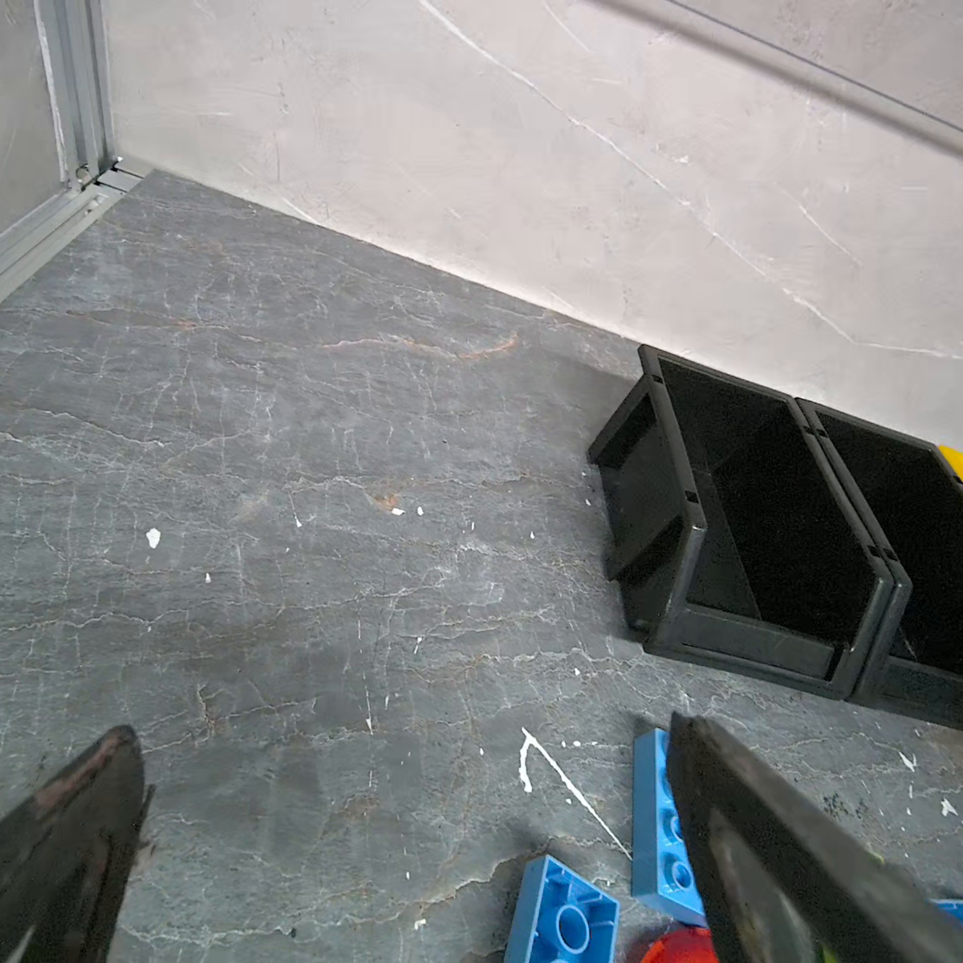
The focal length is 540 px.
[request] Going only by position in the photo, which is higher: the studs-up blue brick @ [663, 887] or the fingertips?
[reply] the fingertips
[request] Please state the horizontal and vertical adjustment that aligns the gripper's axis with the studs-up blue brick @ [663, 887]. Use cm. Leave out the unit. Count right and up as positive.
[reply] 10.3, -15.8
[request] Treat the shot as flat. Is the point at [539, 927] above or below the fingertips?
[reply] below
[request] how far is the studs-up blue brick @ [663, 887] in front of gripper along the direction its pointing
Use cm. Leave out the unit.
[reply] 6.0
